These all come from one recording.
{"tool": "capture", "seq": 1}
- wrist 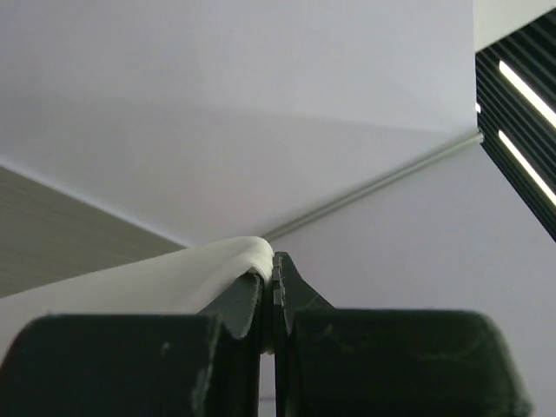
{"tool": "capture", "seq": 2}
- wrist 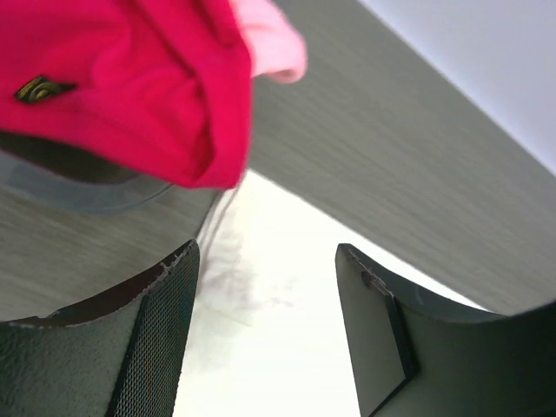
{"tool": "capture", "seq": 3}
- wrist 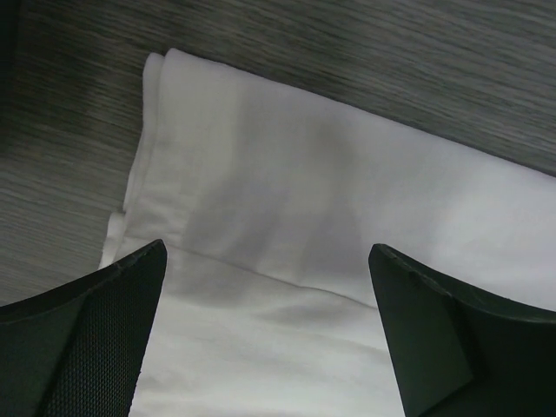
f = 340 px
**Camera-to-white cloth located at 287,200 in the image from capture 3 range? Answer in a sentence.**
The distance between the lens and the white cloth located at 287,200 in the image from capture 3 is 17.0 cm.

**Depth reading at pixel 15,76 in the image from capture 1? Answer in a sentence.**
Measured from the camera, pixel 15,76 in the image from capture 1 is 54.9 cm away.

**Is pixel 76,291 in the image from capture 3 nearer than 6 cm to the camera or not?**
no

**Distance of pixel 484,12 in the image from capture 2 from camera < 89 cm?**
yes

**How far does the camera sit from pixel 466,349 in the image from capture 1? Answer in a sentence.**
The depth at pixel 466,349 in the image from capture 1 is 3.2 cm.

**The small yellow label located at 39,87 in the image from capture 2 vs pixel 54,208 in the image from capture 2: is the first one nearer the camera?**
yes

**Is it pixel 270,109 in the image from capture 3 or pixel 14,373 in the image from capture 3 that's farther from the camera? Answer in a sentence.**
Comparing pixel 14,373 in the image from capture 3 and pixel 270,109 in the image from capture 3, the more distant object is pixel 270,109 in the image from capture 3.

